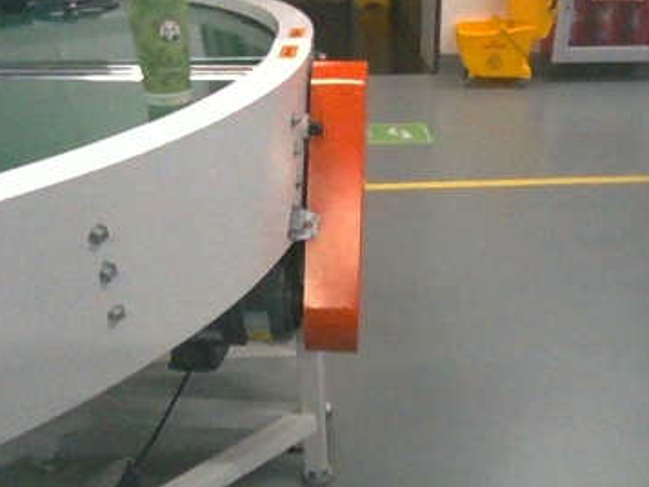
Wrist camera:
Taking depth into account, pixel 299,99 and pixel 104,249 are 42.7 cm apart.
distance from pixel 351,157 to pixel 193,484 is roughly 62.1 cm
In terms of distance to the camera, between pixel 193,484 and pixel 271,164 the larger belongs to pixel 193,484.
When pixel 104,249 and pixel 351,157 are compared by distance to the camera, the closer is pixel 104,249.
